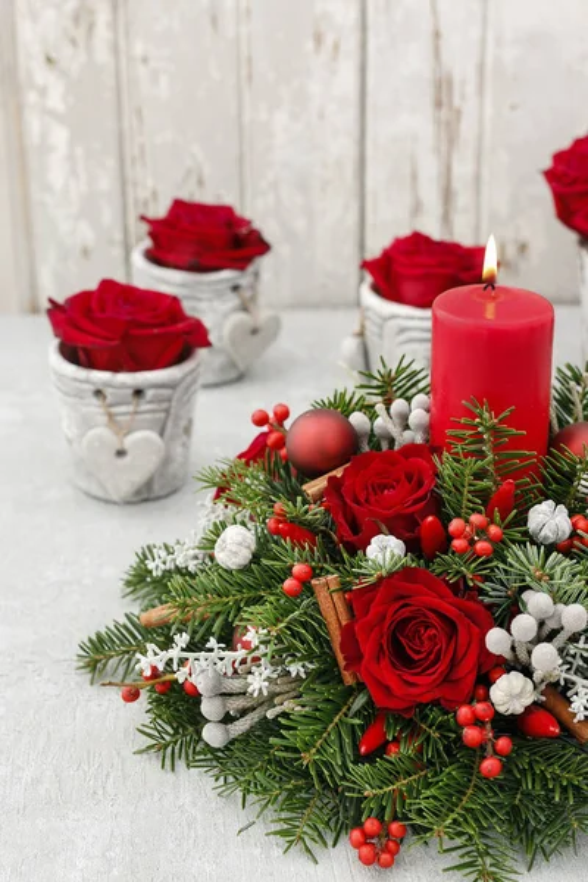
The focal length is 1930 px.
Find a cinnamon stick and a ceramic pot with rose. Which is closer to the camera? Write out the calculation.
Cinnamon stick: at (332, 625), depth ≈ 91.9 cm
Ceramic pot with rose: at (125, 388), depth ≈ 119.0 cm
Depths: 91.9 < 119.0
Closer: cinnamon stick
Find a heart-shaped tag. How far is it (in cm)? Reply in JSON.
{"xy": [121, 460], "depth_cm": 120.4}
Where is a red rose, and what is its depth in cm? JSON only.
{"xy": [125, 328], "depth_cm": 118.7}
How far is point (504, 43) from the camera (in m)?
1.57
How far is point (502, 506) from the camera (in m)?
0.92
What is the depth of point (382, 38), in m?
1.57
